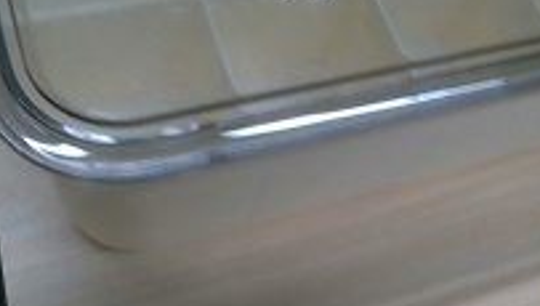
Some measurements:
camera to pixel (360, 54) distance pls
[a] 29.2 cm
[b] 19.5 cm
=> b
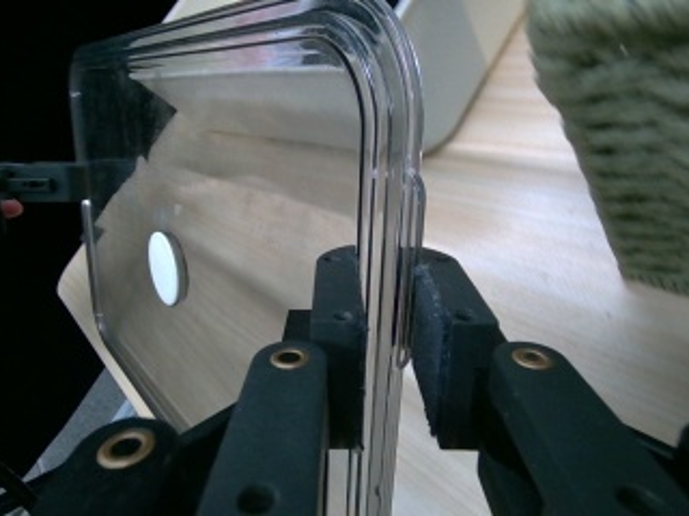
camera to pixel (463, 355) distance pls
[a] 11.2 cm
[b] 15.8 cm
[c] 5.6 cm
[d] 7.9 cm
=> d
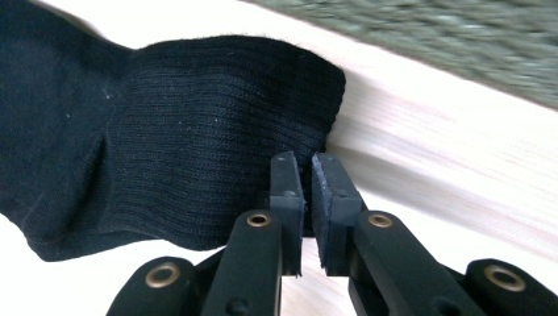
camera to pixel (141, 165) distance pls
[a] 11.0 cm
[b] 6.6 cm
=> a
